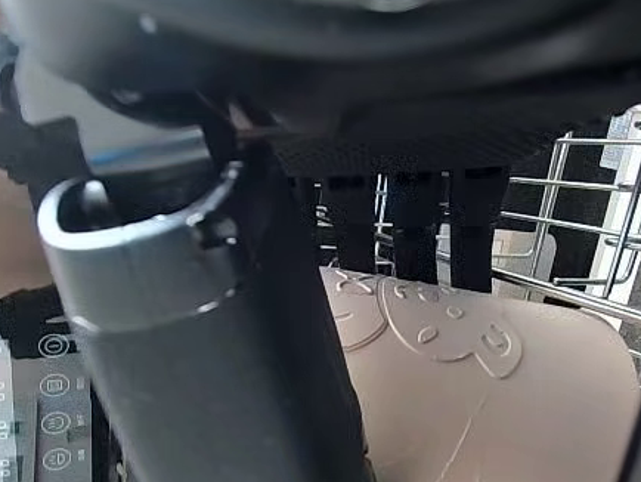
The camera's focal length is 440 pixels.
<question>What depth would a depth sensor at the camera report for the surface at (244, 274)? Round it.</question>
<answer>The depth is 6 cm.</answer>
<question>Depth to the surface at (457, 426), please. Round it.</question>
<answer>That's 9 cm.</answer>
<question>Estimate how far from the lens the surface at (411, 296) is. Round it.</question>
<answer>11 cm or so.</answer>
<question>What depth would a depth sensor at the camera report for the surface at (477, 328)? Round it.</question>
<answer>I'd estimate 10 cm.</answer>
